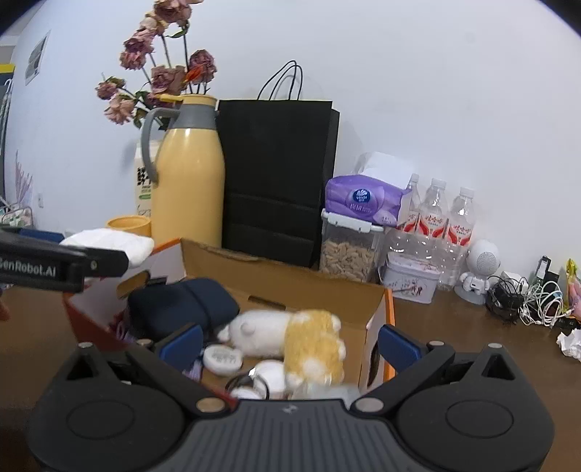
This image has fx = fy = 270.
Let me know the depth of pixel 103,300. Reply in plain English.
Pixel 103,300 has a depth from the camera of 27.2 centimetres.
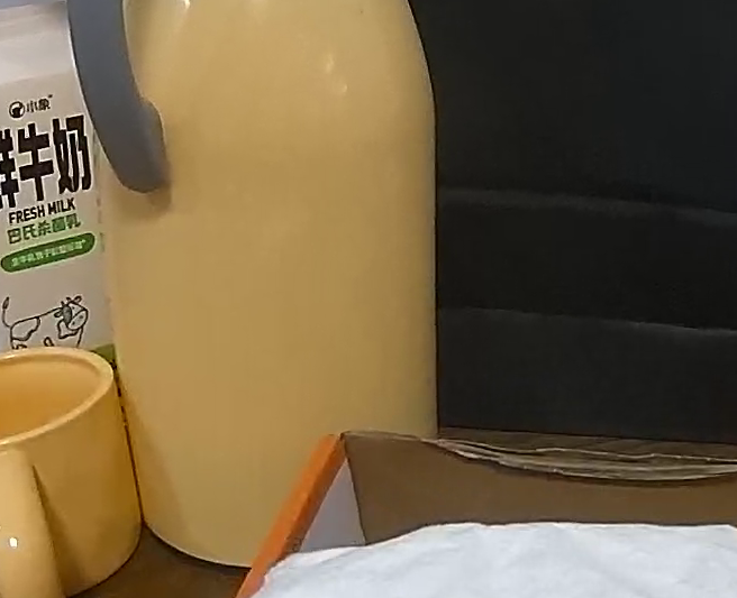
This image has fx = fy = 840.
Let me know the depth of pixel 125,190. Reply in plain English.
Pixel 125,190 has a depth from the camera of 29.4 centimetres.
